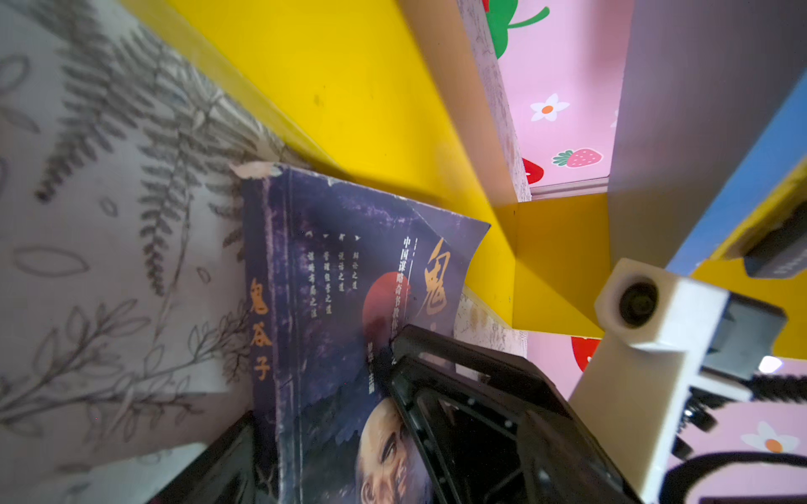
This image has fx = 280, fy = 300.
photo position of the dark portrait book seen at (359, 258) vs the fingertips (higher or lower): higher
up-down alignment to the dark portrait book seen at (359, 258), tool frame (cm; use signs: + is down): -3.9
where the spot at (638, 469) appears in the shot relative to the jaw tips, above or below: below
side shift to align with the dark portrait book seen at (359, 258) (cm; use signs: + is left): +1.2
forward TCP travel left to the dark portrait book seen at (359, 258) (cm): 4.1
